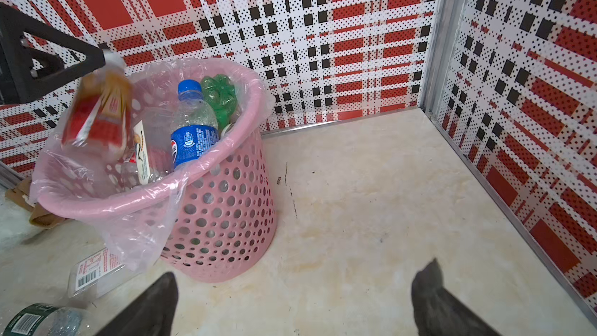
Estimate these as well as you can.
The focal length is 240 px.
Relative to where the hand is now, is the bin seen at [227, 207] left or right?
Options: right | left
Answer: left
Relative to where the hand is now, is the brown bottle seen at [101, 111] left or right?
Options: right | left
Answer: left
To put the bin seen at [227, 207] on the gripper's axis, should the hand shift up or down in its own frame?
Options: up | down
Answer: down
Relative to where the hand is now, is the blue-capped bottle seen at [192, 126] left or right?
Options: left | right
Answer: left
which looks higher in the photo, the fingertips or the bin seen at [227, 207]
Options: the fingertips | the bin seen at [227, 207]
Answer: the bin seen at [227, 207]
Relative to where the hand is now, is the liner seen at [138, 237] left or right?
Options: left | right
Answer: left
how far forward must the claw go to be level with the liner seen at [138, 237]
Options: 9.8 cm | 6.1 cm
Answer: 9.8 cm
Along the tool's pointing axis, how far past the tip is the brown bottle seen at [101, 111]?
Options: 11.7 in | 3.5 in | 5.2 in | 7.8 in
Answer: 7.8 in
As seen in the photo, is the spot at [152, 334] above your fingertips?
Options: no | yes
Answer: no
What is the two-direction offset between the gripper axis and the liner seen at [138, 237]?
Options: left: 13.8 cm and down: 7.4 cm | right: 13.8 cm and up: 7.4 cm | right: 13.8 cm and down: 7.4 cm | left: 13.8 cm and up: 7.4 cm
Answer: left: 13.8 cm and down: 7.4 cm
